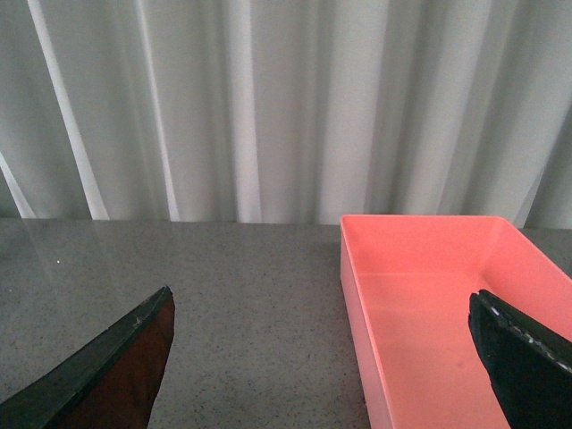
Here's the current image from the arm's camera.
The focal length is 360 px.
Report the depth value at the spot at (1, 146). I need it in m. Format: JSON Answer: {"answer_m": 0.64}
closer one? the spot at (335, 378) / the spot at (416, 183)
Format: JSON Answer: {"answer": "spot at (335, 378)"}
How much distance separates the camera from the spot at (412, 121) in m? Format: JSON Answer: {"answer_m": 0.63}
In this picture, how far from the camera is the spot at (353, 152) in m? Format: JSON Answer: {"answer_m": 0.64}
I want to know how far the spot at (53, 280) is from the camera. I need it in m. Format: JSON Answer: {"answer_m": 0.56}
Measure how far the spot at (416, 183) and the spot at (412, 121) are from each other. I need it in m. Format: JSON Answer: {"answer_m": 0.12}
